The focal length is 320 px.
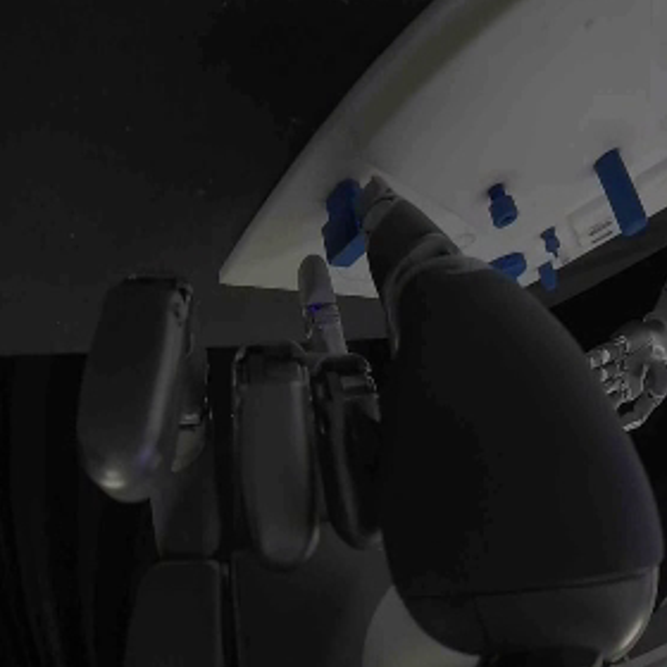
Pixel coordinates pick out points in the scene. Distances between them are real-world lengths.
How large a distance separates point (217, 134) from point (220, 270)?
87 millimetres

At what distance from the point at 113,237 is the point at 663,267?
4.604 ft

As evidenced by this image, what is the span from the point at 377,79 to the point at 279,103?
0.119 feet

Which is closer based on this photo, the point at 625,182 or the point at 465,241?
the point at 625,182

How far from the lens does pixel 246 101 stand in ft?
0.33

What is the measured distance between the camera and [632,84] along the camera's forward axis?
8.0 centimetres

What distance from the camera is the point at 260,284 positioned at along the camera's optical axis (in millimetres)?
203

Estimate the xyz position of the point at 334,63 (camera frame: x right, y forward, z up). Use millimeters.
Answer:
(-2, 96, 75)

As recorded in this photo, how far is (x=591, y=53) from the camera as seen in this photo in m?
0.07

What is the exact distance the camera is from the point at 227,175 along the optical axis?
129 mm

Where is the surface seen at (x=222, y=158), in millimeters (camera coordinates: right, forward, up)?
(-47, 121, 56)

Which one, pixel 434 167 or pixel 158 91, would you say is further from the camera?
pixel 434 167

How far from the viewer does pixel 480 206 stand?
0.488ft

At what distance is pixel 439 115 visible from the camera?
9.4 cm

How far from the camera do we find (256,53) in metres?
0.09

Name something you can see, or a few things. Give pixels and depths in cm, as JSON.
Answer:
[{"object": "board", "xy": [546, 60], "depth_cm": 7.5}]

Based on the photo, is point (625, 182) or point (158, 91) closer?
point (158, 91)

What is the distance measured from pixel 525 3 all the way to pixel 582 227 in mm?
236
